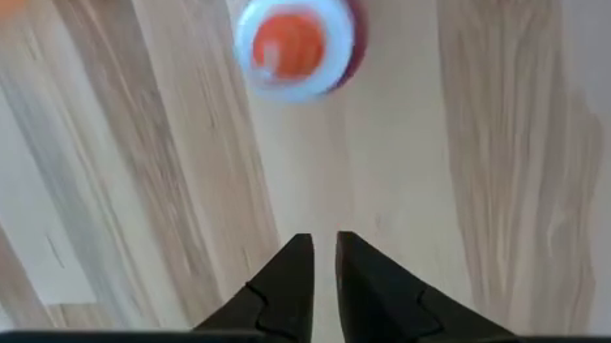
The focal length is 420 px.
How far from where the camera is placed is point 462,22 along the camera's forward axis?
0.581 ft

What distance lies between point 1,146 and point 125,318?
0.131 metres

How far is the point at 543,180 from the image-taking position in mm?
201

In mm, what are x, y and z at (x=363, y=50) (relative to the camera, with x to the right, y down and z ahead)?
(25, -53, 185)

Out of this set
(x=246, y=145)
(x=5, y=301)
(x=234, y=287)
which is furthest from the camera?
(x=5, y=301)

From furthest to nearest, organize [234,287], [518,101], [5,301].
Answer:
1. [5,301]
2. [234,287]
3. [518,101]

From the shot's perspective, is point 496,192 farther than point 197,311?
No

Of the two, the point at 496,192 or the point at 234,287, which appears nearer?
the point at 496,192

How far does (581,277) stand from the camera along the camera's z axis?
0.721ft

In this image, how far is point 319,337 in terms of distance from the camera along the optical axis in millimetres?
258

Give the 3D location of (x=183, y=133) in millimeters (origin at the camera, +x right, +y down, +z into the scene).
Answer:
(-62, -19, 213)

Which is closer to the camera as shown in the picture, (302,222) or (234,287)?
(302,222)

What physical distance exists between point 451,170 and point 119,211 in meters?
0.180

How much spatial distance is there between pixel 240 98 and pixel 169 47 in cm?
4.1

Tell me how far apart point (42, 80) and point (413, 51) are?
182 millimetres

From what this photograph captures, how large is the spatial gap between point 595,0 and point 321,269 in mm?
173

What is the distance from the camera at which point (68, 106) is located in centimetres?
21.3

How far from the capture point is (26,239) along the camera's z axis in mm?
255

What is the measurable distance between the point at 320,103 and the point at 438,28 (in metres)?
0.059

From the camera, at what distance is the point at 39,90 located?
212mm

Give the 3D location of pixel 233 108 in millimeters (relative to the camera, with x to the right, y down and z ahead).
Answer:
(-35, -30, 204)

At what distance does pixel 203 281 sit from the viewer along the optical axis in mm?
251

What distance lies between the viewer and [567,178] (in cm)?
19.9
